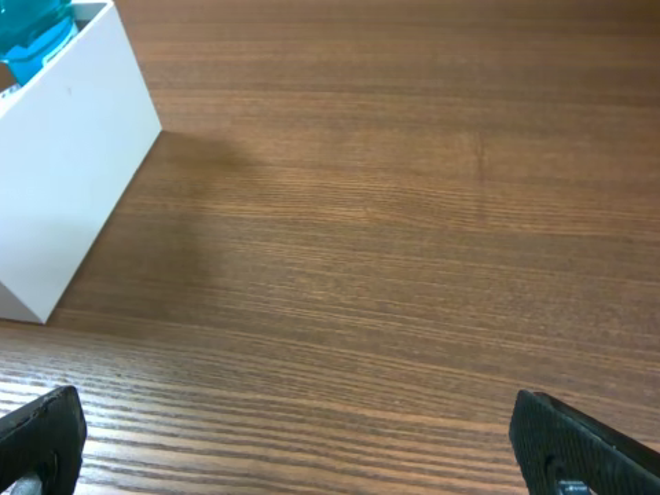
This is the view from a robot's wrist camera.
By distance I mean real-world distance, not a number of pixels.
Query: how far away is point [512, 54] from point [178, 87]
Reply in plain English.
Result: Just about 0.309m.
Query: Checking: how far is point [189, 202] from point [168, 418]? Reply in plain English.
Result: I'd say 0.149m.
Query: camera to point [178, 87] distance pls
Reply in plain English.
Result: Roughly 0.404m from the viewpoint.
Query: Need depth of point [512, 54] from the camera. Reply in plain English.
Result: The depth is 0.414m.
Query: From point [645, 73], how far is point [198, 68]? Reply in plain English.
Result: About 0.397m.
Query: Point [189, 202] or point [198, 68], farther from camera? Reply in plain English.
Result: Point [198, 68] is the farther one.
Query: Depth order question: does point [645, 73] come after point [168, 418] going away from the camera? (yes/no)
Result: yes
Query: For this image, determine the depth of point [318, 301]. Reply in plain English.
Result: 0.254m or so.
